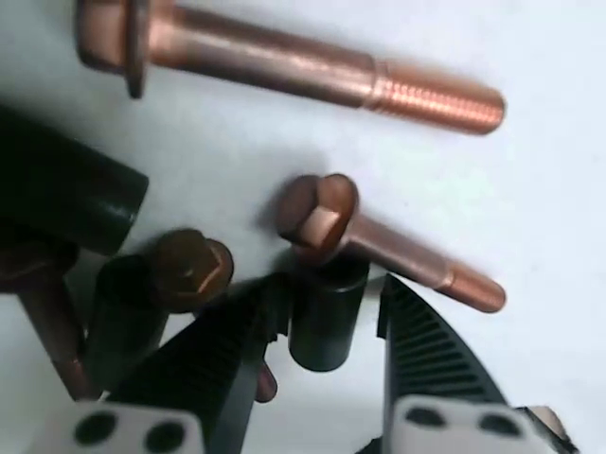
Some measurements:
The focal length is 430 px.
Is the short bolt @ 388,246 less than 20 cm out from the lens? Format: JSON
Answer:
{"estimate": true}
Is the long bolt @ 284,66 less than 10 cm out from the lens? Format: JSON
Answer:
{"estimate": true}
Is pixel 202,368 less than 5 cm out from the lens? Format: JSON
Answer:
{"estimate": false}
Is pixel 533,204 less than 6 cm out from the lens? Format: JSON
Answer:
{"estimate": false}
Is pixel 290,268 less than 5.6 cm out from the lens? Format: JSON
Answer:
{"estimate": false}
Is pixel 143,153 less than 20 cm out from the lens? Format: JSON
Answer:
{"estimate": true}
